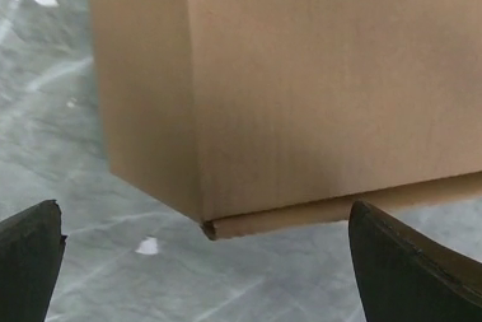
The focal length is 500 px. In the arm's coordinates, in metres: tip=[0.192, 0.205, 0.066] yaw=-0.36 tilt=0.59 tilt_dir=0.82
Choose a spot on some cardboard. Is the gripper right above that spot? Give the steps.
Cardboard: pixel (330, 27)
Going straight down, the gripper lands at: (204, 214)
Offset right in the image ~ 0.033 m
Offset up in the image ~ 0.054 m
Image right, in the arm's axes = (cos(yaw), sin(yaw)) = (cos(-0.36), sin(-0.36)) = (0.936, -0.352)
Image up, in the arm's axes = (-sin(yaw), cos(yaw)) = (0.352, 0.936)
Move = offset right * image right + offset up * image up = 0.033 * (0.936, -0.352) + 0.054 * (0.352, 0.936) = (0.050, 0.039) m
Target = tip + move = (0.192, 0.205) + (0.050, 0.039) = (0.242, 0.244) m
Length of the move = sqrt(0.050**2 + 0.039**2) = 0.063 m
Lined up (within 0.02 m)? 0.063 >= 0.02, so no
